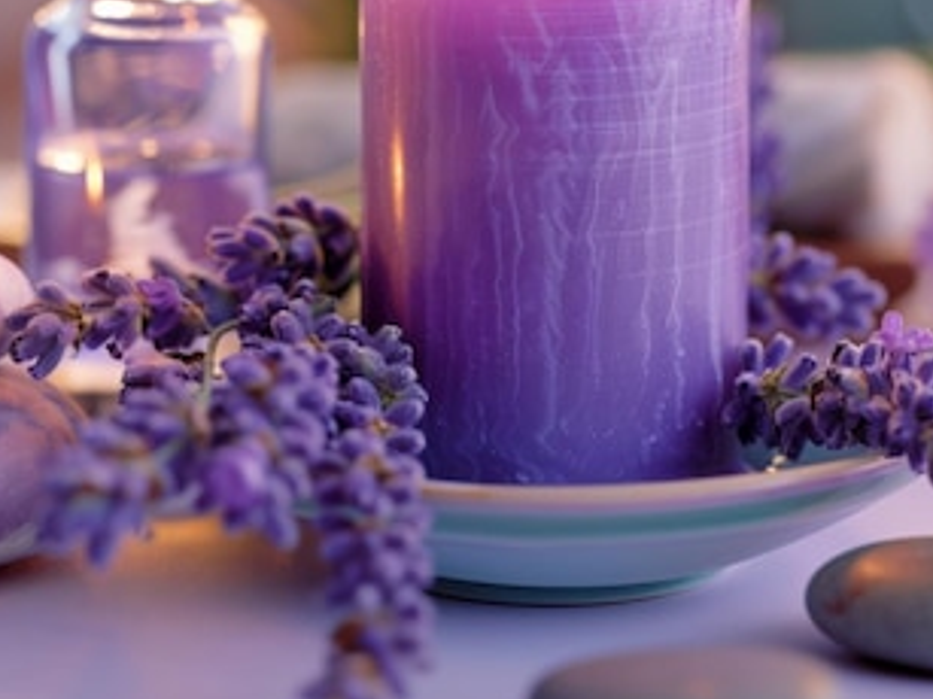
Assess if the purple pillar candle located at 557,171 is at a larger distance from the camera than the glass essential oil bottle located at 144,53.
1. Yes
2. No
2
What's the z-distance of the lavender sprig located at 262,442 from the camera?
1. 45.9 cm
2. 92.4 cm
1
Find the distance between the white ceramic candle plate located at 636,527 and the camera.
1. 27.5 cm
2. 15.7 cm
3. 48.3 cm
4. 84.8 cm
3
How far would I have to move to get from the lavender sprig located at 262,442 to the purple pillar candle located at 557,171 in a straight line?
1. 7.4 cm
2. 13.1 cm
1
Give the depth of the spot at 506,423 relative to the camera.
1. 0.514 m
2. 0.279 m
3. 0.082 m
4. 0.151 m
1
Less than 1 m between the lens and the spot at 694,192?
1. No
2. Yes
2
